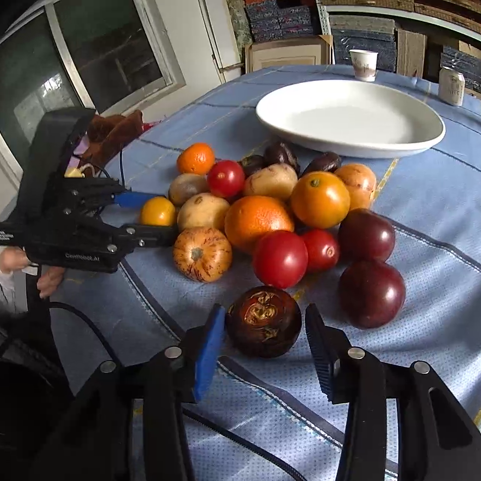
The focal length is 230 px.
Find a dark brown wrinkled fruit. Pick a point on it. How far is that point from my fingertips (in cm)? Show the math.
Where the fingertips would meet: at (269, 314), depth ≈ 12.9 cm
Dark brown wrinkled fruit: at (263, 321), depth ≈ 11.1 cm
Forward = object depth − fingertip depth = 11.1 − 12.9 = -1.8 cm
Right of the fingertips ≈ -0.3 cm
Down from the fingertips ≈ -0.2 cm
Distance = √(forward² + right² + down²) = √((-1.8)² + (-0.3)² + (-0.2)²) = 1.8 cm
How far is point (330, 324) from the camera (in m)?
0.13
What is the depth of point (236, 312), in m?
0.12
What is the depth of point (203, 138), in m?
0.33
